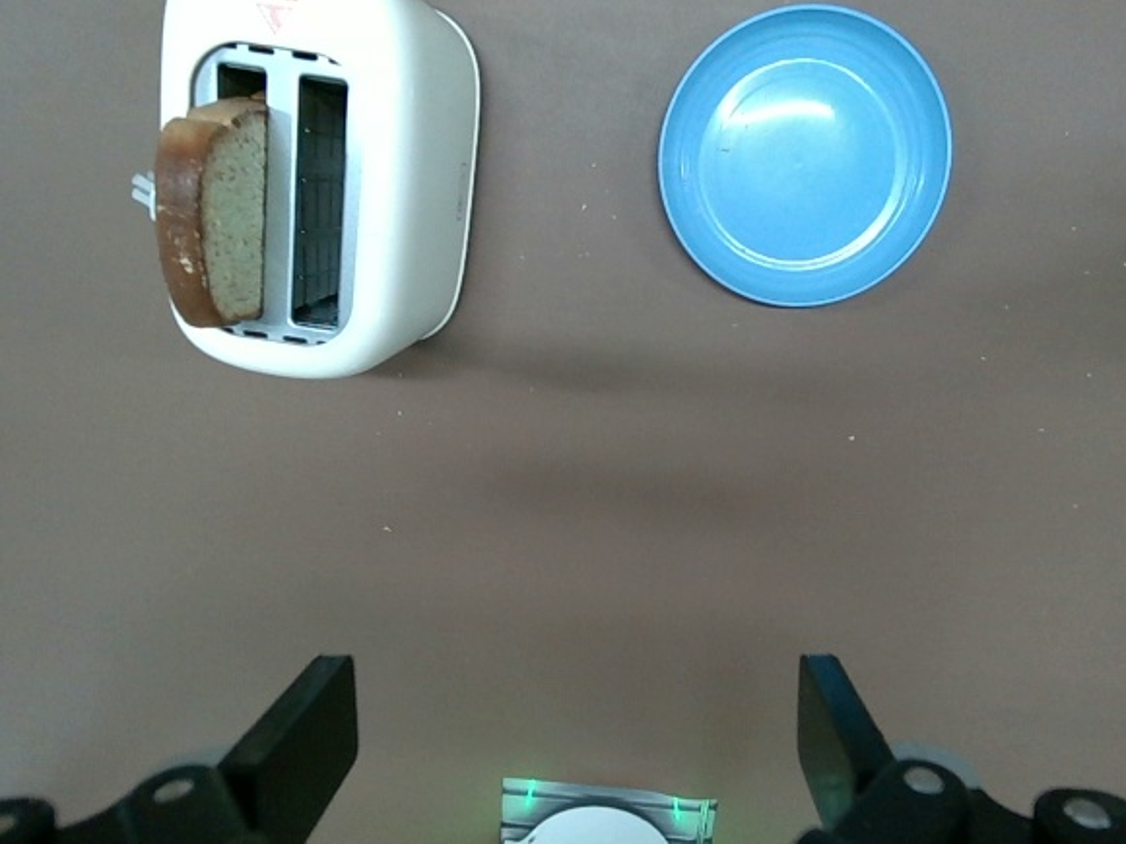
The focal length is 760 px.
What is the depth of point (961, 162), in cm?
53.3
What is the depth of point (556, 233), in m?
0.55
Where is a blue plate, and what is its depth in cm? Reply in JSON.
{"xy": [804, 136], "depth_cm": 52.2}
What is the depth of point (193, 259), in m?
0.33
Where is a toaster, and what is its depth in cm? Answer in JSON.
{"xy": [364, 72], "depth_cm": 37.4}
